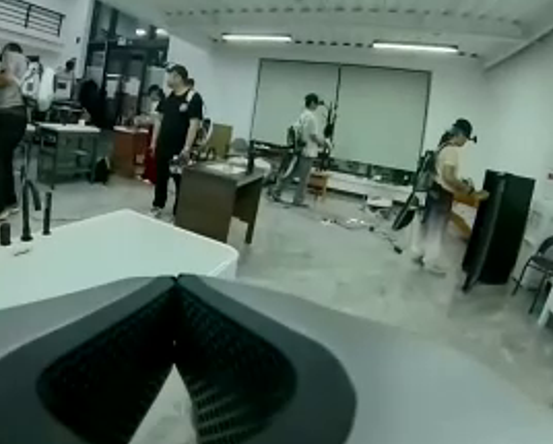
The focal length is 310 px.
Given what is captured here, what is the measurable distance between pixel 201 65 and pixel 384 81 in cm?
302.1

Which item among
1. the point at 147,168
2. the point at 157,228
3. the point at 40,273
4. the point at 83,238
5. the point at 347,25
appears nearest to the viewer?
the point at 40,273

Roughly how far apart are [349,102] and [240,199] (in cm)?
297.0

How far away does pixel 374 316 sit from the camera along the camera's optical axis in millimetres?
2287

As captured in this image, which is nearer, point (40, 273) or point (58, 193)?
point (40, 273)

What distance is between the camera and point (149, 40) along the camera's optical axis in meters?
3.891

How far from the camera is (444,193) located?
9.955 ft

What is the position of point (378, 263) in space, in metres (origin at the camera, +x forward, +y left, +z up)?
(3.265, -1.004, -0.424)

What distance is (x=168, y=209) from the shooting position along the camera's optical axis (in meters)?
3.272

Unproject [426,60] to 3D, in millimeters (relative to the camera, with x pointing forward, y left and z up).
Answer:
(4490, -2506, 2322)

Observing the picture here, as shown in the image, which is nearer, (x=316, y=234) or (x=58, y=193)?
(x=58, y=193)

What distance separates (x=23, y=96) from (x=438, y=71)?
5575 millimetres

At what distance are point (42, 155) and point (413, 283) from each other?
4.239 meters

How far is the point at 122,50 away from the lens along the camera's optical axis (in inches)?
153.94

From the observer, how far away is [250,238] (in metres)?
3.122

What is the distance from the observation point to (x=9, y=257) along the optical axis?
0.888 meters

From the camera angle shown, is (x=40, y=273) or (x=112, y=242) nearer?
(x=40, y=273)

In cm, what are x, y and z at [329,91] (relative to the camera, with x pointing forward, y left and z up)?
(474.4, -91.3, 198.9)

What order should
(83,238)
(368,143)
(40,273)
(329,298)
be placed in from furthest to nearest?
(368,143) → (329,298) → (83,238) → (40,273)

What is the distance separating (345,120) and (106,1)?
412.7 centimetres

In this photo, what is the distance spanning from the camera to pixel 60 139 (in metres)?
3.042

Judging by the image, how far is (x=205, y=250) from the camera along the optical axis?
4.712 ft

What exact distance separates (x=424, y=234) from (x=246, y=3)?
12.007ft
